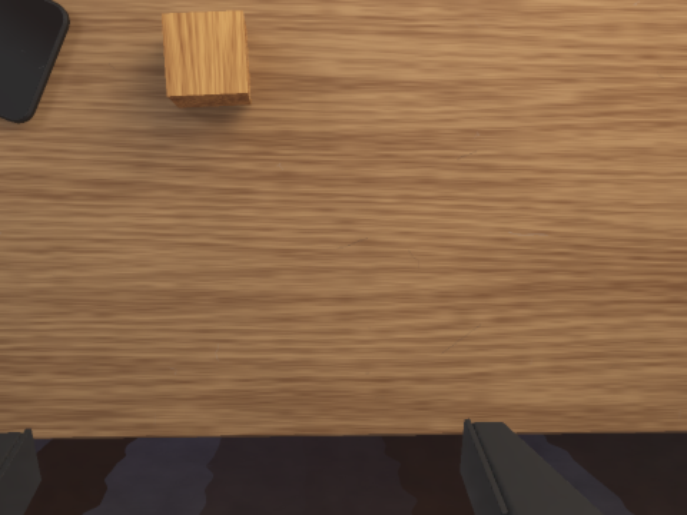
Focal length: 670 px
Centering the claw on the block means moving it forty-one millimetres left and forty-six millimetres up.
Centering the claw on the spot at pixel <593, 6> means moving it one hundred ninety-eight millimetres right and seventy-three millimetres up.
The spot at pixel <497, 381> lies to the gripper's right.
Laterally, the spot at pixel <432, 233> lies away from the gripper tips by ninety-seven millimetres right.
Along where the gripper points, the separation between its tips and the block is two hundred eighty-six millimetres.
